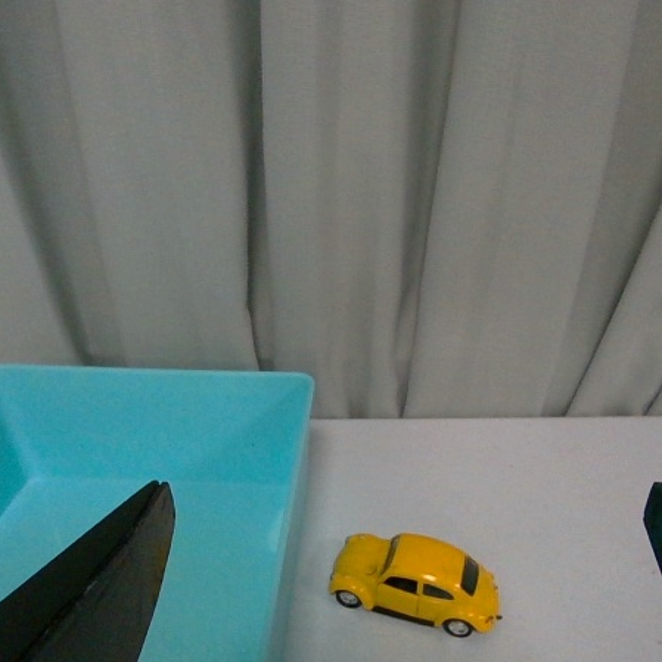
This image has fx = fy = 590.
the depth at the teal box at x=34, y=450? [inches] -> The camera is 18.1 inches from the teal box at x=34, y=450.
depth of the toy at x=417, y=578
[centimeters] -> Looks like 34.7 centimeters.
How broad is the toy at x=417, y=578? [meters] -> About 0.050 meters.
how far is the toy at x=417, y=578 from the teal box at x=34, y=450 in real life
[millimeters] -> My estimate is 315 millimeters.
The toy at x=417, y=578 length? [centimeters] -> Around 10.2 centimeters long.
